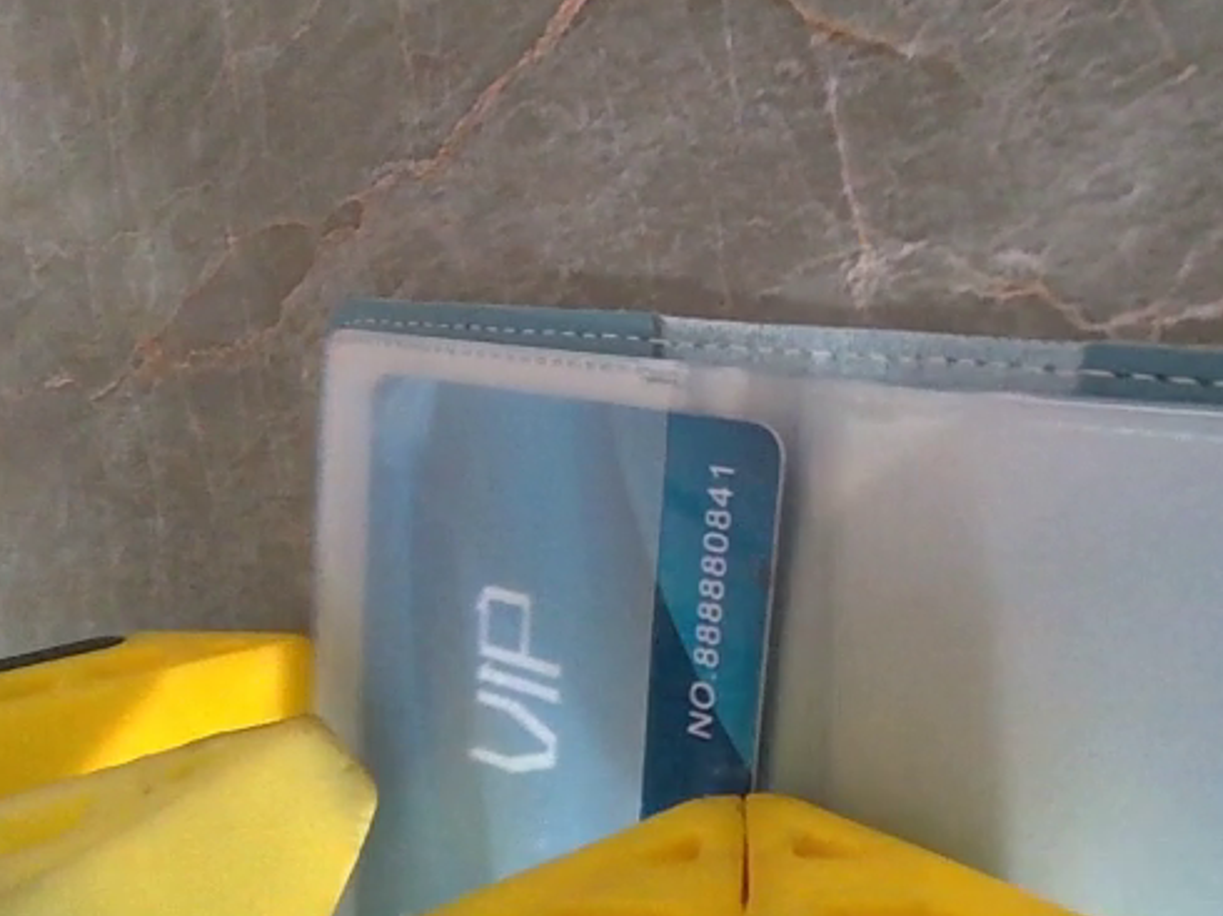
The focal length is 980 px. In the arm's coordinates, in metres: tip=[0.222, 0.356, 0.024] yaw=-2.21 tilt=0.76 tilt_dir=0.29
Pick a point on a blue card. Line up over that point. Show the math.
Blue card: pixel (480, 582)
Where the gripper would land: (795, 820)
Offset right in the image ≈ -0.048 m
Offset up in the image ≈ 0.021 m
Image right, in the arm's axes = (cos(yaw), sin(yaw)) = (cos(-2.21), sin(-2.21)) = (-0.597, -0.803)
Image up, in the arm's axes = (-sin(yaw), cos(yaw)) = (0.803, -0.597)
Move = offset right × image right + offset up × image up = -0.048 × (-0.597, -0.803) + 0.021 × (0.803, -0.597) = (0.046, 0.026) m
Goal = tip + move = (0.222, 0.356) + (0.046, 0.026) = (0.268, 0.382) m
Length of the move = √(0.046² + 0.026²) = 0.053 m
Lined up before the move (within 0.02 m)? 0.053 ≥ 0.02, so no
